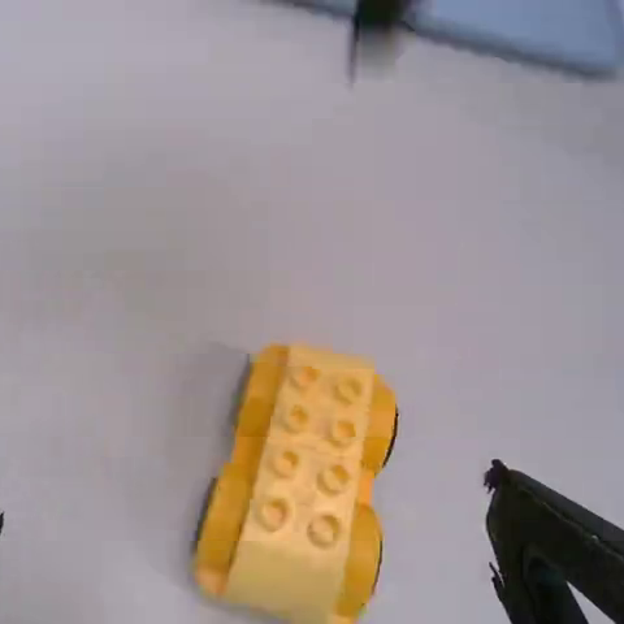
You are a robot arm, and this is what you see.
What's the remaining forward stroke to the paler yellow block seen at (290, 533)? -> About 1.3in.
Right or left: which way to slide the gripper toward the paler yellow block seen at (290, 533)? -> Right.
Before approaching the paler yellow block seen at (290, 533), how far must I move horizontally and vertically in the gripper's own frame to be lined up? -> 0.5in to the right and 1.8in down.
